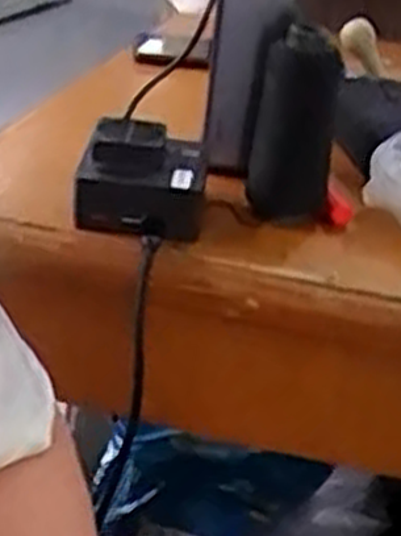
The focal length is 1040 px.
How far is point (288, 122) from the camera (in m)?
0.607
